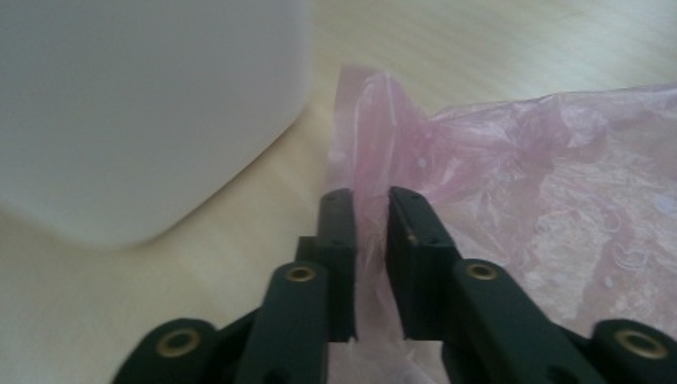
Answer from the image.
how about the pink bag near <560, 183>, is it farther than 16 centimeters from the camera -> Nope
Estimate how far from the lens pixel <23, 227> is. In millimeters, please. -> 121 millimeters, roughly.
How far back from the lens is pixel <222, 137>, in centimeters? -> I'd say 11.3 centimeters.
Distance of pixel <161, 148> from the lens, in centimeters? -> 9.7 centimeters, roughly.
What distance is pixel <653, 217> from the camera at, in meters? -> Its depth is about 0.101 meters.
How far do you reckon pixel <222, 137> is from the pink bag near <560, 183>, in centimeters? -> About 11.1 centimeters apart.
